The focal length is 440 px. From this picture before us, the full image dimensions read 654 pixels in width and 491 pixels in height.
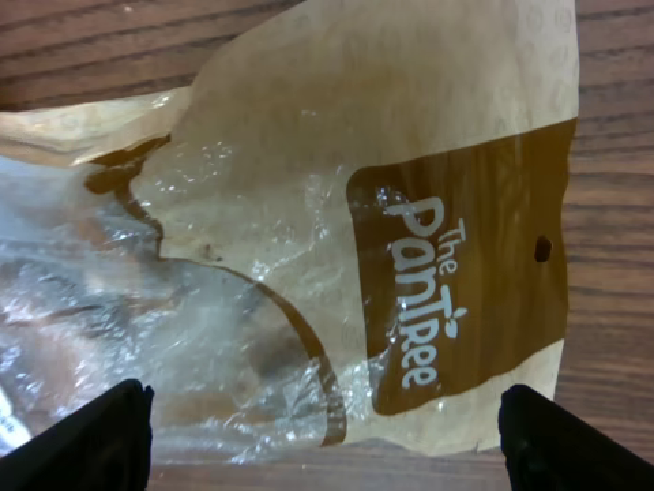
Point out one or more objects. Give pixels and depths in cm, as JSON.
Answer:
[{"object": "bread bag", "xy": [315, 203], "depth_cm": 12.9}]

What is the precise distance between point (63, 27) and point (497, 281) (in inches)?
5.70

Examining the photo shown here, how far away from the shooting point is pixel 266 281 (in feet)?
0.451

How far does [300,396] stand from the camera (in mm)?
148

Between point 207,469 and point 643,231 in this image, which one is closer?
point 643,231

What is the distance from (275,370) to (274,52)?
9.7cm

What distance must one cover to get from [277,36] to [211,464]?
157mm

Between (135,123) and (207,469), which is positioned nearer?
(135,123)

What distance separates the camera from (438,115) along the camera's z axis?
0.116m

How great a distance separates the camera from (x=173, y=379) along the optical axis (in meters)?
0.152

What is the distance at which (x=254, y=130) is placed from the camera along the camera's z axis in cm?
12.3

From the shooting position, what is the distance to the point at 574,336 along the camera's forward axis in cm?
14.1

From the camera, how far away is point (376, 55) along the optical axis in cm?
11.3

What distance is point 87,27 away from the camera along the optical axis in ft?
0.405

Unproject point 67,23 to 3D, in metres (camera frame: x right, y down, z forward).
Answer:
(-0.072, -0.062, 0.124)

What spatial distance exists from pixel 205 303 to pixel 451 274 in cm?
7.8

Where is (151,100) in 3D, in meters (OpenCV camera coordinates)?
(-0.051, -0.042, 0.128)
